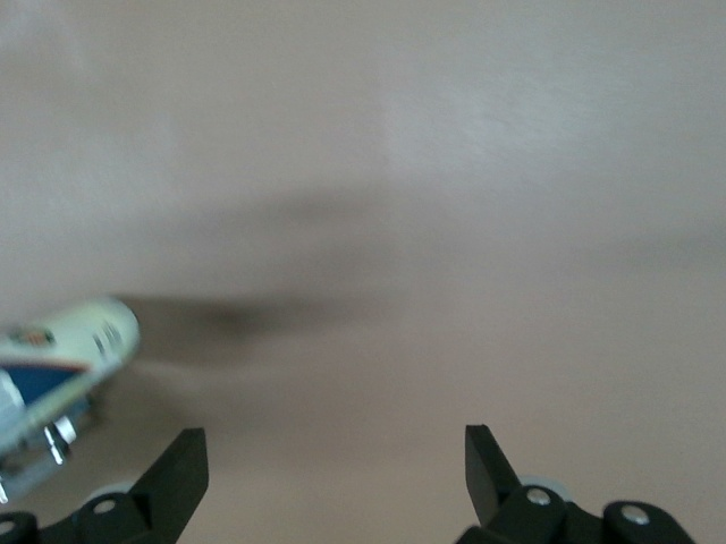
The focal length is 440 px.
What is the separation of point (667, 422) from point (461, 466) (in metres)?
0.220

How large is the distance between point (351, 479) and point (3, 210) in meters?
0.472

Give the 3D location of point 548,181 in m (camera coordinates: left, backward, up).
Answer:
(-0.171, -0.408, 0.086)

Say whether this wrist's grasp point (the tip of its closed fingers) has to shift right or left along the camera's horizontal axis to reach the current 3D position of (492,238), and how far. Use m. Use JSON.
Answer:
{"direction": "right", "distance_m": 0.134}

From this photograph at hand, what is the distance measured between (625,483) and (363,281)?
1.191ft

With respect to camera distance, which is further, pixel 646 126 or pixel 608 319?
pixel 608 319

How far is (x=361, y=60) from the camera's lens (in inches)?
15.56

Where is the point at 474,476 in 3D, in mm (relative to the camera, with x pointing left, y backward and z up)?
(-34, -138, -64)

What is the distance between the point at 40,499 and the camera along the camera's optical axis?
531 millimetres

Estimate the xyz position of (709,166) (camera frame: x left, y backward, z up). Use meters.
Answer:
(-0.312, -0.395, 0.098)

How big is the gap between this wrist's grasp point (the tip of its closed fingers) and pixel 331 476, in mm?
379

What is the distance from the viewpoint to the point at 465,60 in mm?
389

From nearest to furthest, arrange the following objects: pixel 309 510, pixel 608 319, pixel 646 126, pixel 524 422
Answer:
pixel 646 126 < pixel 608 319 < pixel 524 422 < pixel 309 510

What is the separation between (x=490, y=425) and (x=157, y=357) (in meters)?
0.370

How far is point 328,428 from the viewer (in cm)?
48.6

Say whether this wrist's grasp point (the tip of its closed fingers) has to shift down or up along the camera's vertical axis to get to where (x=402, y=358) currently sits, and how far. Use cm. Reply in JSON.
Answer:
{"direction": "down", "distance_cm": 2.9}

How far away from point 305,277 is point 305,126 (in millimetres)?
146

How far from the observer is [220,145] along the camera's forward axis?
1.385 feet

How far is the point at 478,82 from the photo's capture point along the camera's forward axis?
0.392 metres

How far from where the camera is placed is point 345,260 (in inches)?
17.31

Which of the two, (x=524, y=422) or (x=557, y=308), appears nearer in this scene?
(x=557, y=308)

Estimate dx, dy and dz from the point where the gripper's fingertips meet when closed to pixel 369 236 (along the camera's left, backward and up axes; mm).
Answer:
(-14, -269, 97)

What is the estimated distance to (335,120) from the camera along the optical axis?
409mm

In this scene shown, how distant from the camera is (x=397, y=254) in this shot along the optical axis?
435mm

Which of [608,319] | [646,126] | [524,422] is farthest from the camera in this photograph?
[524,422]

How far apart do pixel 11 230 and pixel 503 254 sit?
0.507m
